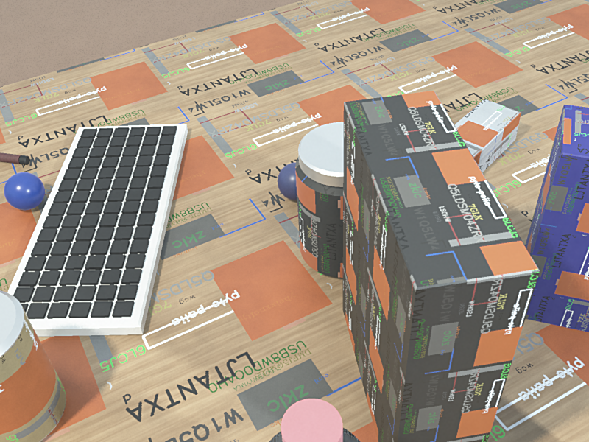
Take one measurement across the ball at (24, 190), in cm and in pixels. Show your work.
Physical size ≈ 3.8 cm
Edges: (24, 172), (24, 209)
Size in the image = 209 − 172 = 37 px
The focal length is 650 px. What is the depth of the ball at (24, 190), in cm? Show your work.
Depth = focal length × physical size ÷ size in the image = 650 × 3.8 ÷ 37 = 66.8 cm
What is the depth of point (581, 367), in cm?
52.4
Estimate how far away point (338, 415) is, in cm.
32.1
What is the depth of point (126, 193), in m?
0.69
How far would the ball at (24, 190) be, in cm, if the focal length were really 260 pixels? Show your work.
Depth = focal length × physical size ÷ size in the image = 260 × 3.8 ÷ 37 = 26.7 cm
